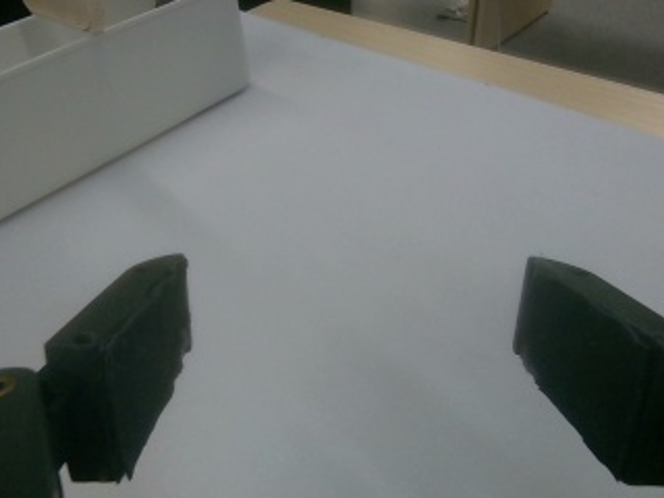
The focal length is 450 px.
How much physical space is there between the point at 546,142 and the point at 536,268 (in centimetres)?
27.1

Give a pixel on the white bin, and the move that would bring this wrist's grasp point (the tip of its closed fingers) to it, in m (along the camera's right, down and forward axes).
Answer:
[71, 115], offset (-0.193, -0.104, 0.205)

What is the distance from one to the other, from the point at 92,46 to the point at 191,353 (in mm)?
231

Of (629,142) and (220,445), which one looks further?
(629,142)

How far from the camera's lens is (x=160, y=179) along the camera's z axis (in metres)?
0.337

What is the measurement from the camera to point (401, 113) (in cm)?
36.9

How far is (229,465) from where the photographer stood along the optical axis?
19.4 centimetres

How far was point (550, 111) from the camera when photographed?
0.348 meters

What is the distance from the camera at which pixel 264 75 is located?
17.10 inches

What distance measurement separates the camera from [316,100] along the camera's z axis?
394 mm

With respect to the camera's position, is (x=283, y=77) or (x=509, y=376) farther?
(x=283, y=77)

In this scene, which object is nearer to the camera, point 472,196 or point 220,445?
point 220,445

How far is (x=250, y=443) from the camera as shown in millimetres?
201

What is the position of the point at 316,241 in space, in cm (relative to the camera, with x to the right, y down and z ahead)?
(-1.0, -0.5, 28.1)

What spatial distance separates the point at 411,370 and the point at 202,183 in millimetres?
205

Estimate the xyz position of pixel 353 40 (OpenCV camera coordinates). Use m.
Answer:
(0.025, -0.243, 0.525)

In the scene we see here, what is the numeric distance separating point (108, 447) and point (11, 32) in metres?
0.405

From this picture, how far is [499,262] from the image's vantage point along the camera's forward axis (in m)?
0.257
